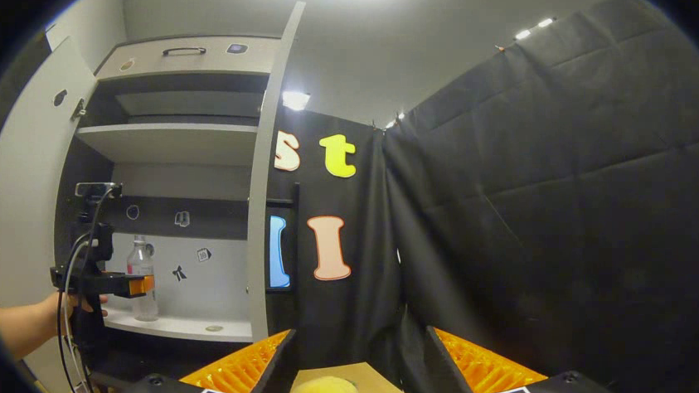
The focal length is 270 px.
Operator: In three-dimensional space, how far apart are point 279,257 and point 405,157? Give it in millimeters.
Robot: Just about 757mm.
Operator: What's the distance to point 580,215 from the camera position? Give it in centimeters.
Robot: I'd say 49.2cm.
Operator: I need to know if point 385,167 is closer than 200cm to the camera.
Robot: Yes
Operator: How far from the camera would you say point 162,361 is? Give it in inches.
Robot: It's roughly 19.0in from the lens.
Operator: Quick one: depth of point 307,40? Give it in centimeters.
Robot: About 177.7cm.
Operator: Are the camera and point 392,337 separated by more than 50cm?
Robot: Yes
